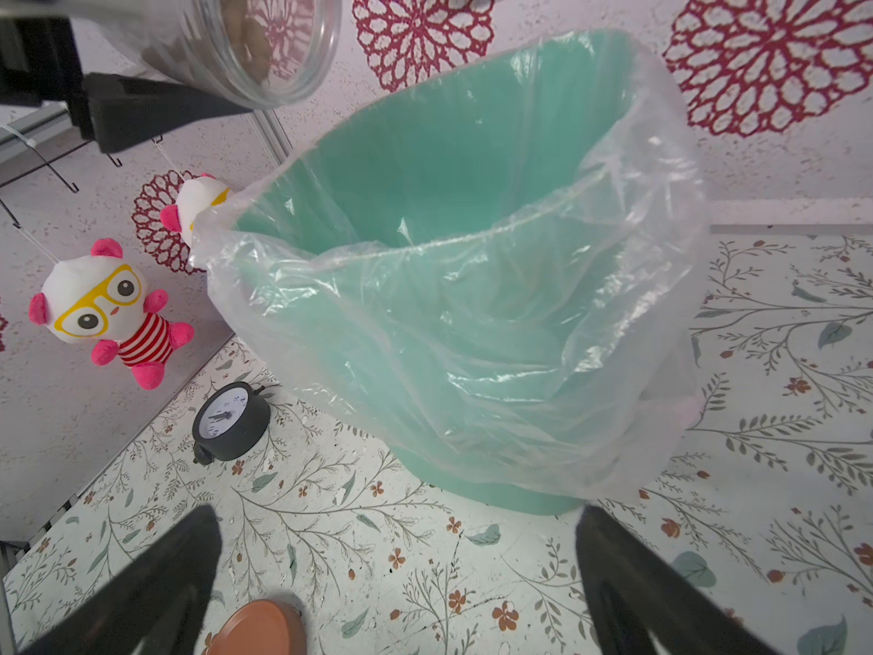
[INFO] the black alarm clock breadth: 9.7 centimeters
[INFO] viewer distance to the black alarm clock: 45.1 centimeters
